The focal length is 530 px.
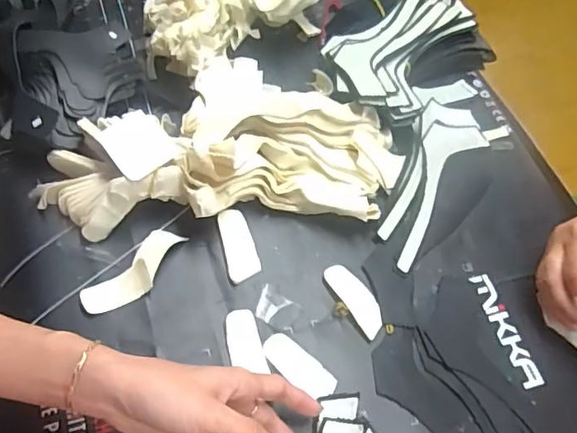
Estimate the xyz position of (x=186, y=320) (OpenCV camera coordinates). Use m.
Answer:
(-0.085, 0.086, 0.428)

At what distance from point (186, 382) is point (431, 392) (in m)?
0.21

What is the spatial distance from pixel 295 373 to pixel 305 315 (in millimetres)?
50

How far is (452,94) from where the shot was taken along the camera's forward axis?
22.77 inches

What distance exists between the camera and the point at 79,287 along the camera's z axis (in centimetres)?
42.9

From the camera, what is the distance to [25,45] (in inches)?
18.83

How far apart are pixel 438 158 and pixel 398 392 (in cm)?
23.0

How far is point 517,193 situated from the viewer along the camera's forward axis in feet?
1.77

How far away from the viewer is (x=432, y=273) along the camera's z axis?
48.3 cm

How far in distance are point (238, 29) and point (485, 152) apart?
0.28 m

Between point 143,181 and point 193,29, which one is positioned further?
point 193,29

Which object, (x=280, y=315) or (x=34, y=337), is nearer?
(x=34, y=337)

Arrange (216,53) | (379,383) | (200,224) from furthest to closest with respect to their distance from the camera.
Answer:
(216,53) > (200,224) > (379,383)

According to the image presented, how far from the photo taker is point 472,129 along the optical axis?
561 millimetres

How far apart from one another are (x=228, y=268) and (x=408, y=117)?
227 millimetres

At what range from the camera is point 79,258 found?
0.44 m

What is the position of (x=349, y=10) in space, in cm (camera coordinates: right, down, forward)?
(6.2, -21.7, 58.4)

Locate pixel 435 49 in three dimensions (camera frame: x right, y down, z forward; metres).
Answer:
(0.155, -0.176, 0.596)

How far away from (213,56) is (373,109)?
0.16 meters

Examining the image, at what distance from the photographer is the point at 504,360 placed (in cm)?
45.5

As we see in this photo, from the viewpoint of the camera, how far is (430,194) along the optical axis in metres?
0.52

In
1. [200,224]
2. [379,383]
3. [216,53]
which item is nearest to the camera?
[379,383]

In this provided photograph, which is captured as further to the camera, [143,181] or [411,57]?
[411,57]
